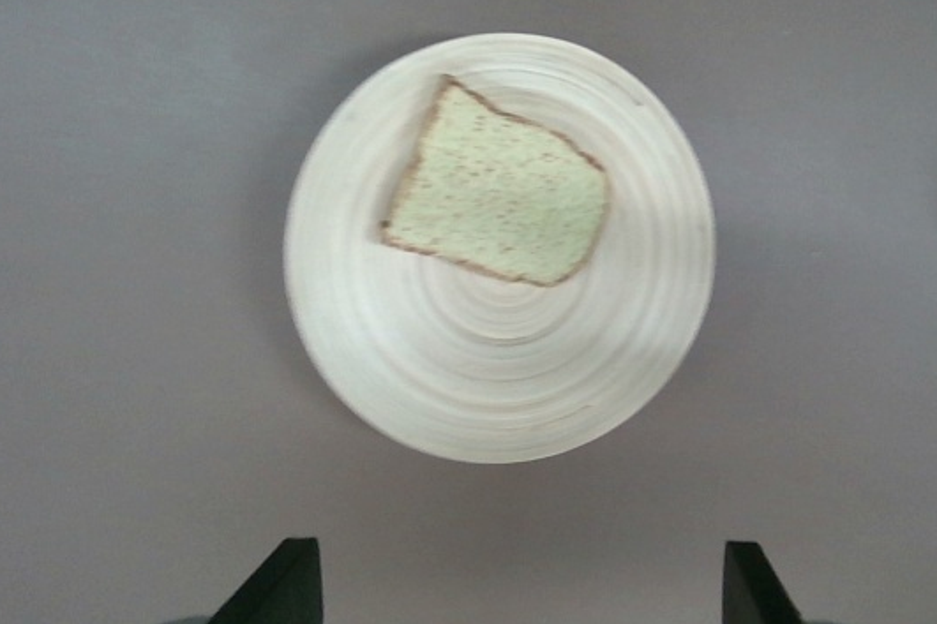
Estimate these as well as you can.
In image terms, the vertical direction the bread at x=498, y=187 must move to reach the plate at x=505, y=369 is down.
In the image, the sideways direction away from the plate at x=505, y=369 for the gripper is right.
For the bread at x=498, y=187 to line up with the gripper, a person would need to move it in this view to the right.
